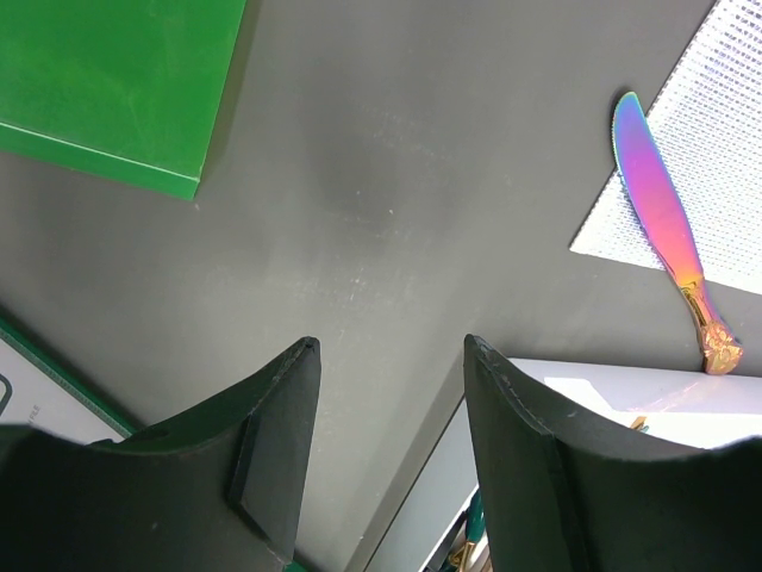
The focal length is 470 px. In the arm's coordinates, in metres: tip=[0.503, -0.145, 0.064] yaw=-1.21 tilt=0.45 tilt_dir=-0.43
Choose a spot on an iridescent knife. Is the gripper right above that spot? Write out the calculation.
Iridescent knife: pixel (667, 237)
Spot straight below the gripper: (357, 283)
Offset right in the picture: about 0.146 m
Offset up in the picture: about -0.001 m
Picture right, in the arm's axes = (cos(yaw), sin(yaw)) = (cos(-1.21), sin(-1.21)) = (0.353, -0.936)
Picture up, in the arm's axes = (-sin(yaw), cos(yaw)) = (0.936, 0.353)
Move = offset right * picture right + offset up * picture up = 0.146 * (0.353, -0.936) + (-0.001) * (0.936, 0.353) = (0.051, -0.137) m
New position = tip + move = (0.503, -0.145) + (0.051, -0.137) = (0.554, -0.282) m
Distance to move = sqrt(0.051^2 + (-0.137)^2) = 0.146 m
Lined up (within 0.02 m)? 0.146 >= 0.02, so no
